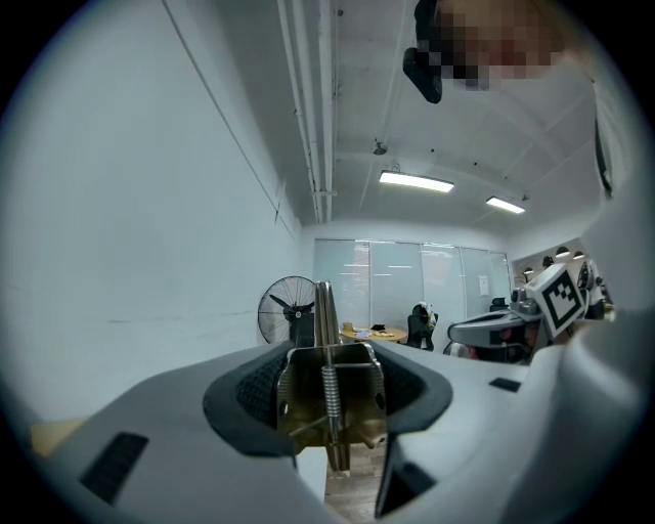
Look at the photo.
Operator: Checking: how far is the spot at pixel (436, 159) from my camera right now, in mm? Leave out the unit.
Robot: 2308
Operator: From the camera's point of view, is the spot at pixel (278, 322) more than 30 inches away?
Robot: Yes.
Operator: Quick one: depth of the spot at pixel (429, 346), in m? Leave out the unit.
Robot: 1.967
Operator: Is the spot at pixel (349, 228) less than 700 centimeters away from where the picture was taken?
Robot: Yes.
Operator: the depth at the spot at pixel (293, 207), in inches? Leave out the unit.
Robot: 96.0
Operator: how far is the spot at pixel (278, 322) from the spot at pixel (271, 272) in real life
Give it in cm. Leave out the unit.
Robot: 54.1
